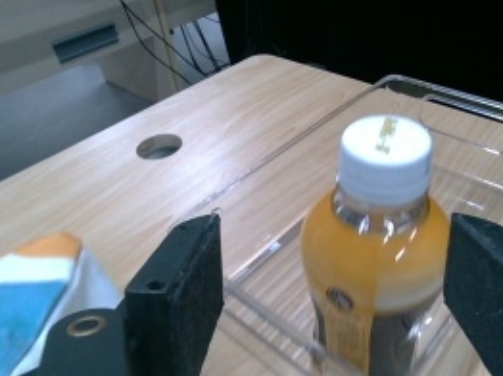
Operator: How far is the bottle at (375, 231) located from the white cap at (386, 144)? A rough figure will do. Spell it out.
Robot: Three centimetres.
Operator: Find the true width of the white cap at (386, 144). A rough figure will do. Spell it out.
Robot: Three centimetres.
